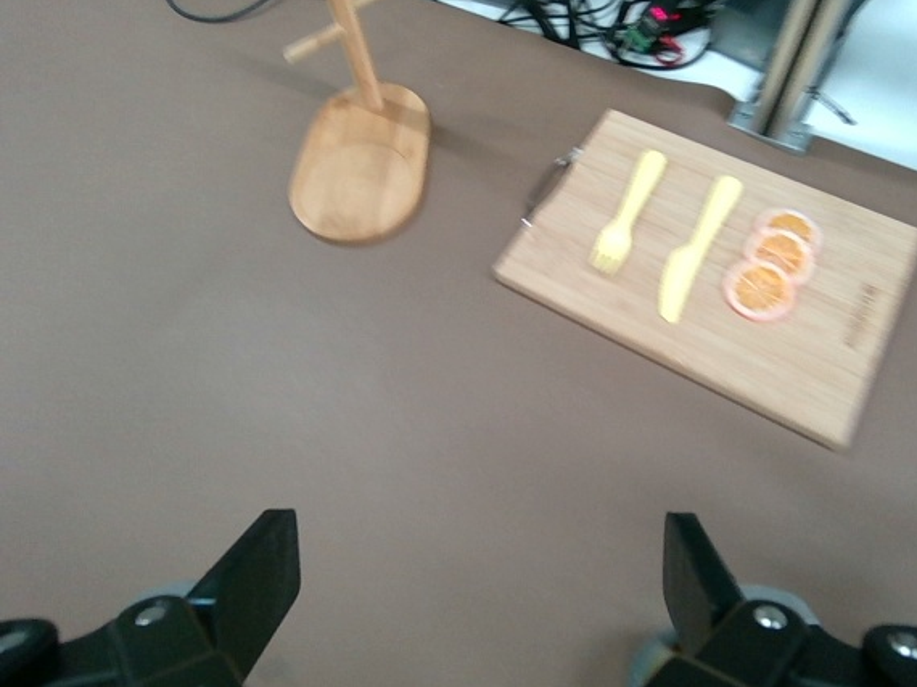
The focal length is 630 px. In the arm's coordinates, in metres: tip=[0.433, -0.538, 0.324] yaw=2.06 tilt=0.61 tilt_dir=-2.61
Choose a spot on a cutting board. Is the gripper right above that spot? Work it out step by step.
Cutting board: pixel (801, 369)
Spot straight below the gripper: (522, 624)
Error right in the picture: about 0.238 m
Error up in the picture: about 0.188 m
Picture right, in the arm's axes = (cos(yaw), sin(yaw)) = (cos(2.06), sin(2.06)) = (-0.470, 0.883)
Picture up, in the arm's axes = (-sin(yaw), cos(yaw)) = (-0.883, -0.470)
Move = error right * picture right + error up * picture up = 0.238 * (-0.470, 0.883) + 0.188 * (-0.883, -0.470) = (-0.278, 0.122) m
Target = tip + move = (0.433, -0.538) + (-0.278, 0.122) = (0.155, -0.416) m
Length of the move = sqrt((-0.278)^2 + 0.122^2) = 0.304 m
Lined up (within 0.02 m)? 0.304 >= 0.02, so no
